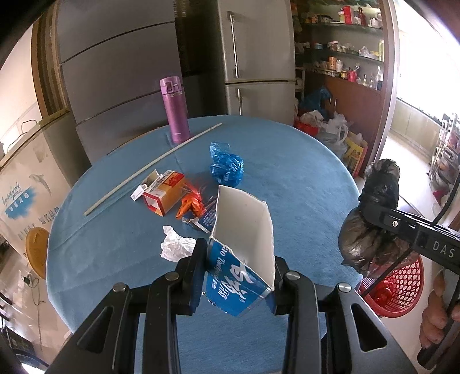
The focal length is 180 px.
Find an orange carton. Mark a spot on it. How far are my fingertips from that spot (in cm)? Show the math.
Where the fingertips would meet: at (229, 243), depth ~ 13.1 cm
Orange carton: at (164, 193), depth ~ 31.4 cm
Ahead = object depth - fingertip depth = 31.4 - 13.1 = 18.3 cm
Right of the fingertips ~ -12.1 cm
Down from the fingertips ~ -4.2 cm
Distance = sqrt(ahead**2 + right**2 + down**2) = sqrt(18.3**2 + (-12.1)**2 + (-4.2)**2) = 22.3 cm
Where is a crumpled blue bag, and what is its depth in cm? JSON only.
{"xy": [226, 167], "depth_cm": 33.4}
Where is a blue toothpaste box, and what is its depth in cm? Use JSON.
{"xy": [241, 259], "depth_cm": 8.1}
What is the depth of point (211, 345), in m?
0.164
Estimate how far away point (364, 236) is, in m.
0.128
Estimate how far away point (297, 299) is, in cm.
5.8
